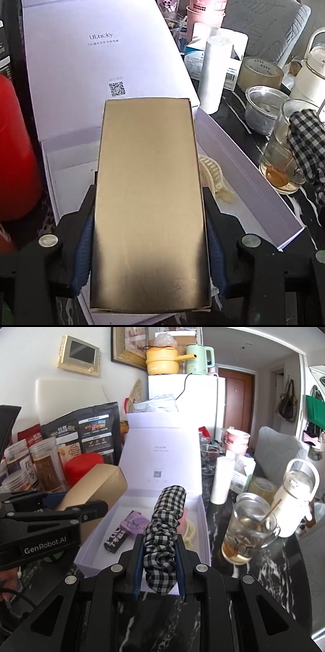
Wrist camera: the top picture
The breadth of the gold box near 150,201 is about 0.044 m.
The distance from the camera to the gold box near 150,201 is 0.098 m.
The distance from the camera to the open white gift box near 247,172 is 0.286 m.
